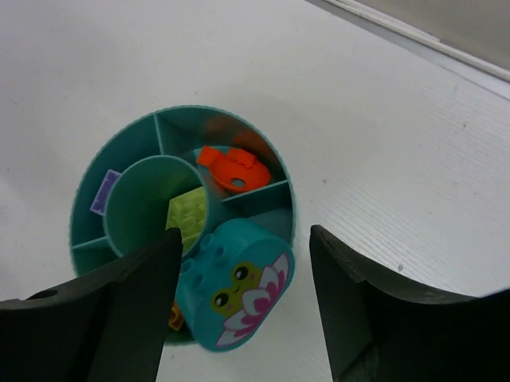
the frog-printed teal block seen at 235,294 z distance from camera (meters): 0.148
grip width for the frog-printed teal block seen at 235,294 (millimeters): 59
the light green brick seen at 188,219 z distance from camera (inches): 8.2
